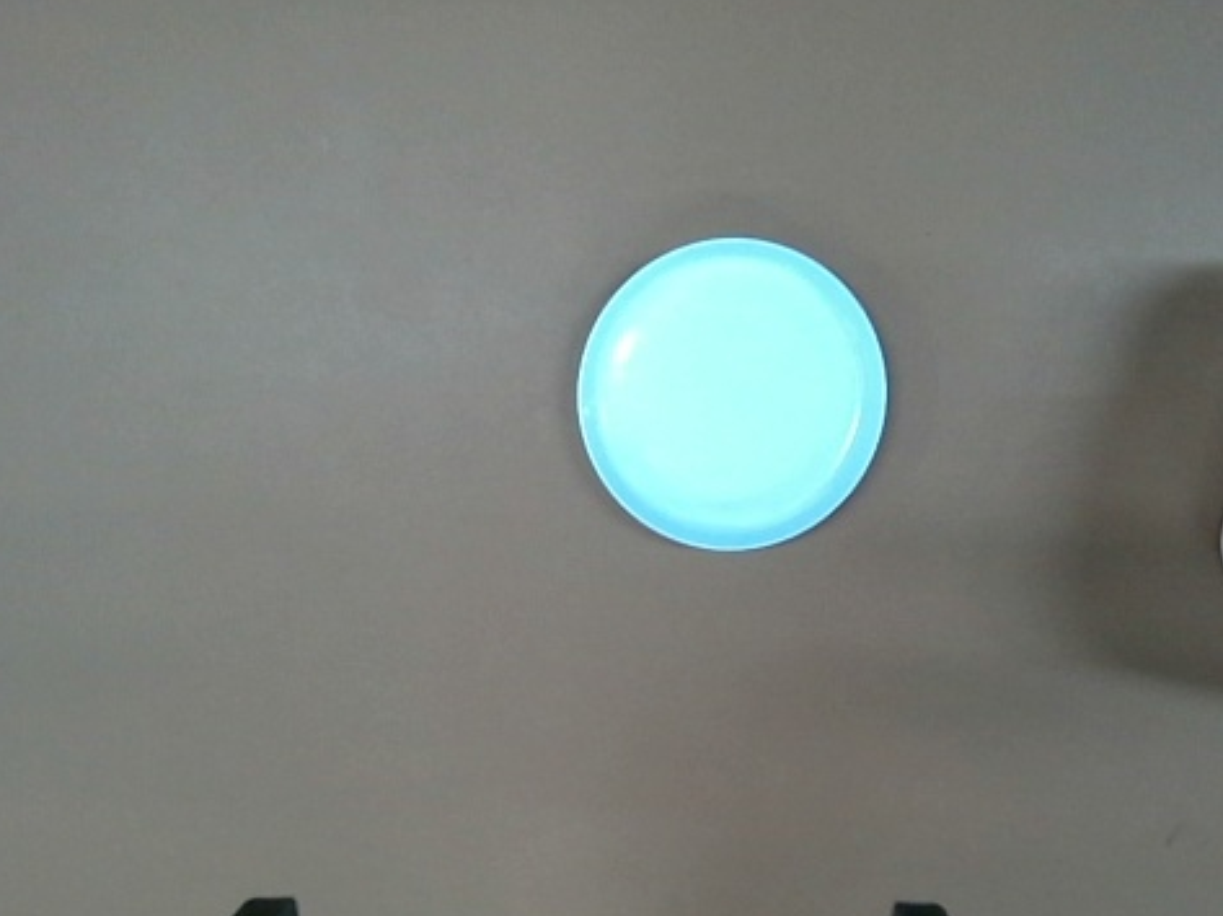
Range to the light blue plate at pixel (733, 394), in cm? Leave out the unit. 61.5
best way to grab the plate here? Pinch it by the rim with a gentle grip and keep it level as you lift.
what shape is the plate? It's round.
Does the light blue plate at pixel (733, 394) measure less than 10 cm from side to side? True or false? false
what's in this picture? A top-down view of an empty light blue plate on a plain grey-brown surface, with a dark shadow at the right edge and two dark tips, likely the gripper's, at the bottom.
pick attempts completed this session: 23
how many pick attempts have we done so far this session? 23 pick attempts are done so far.
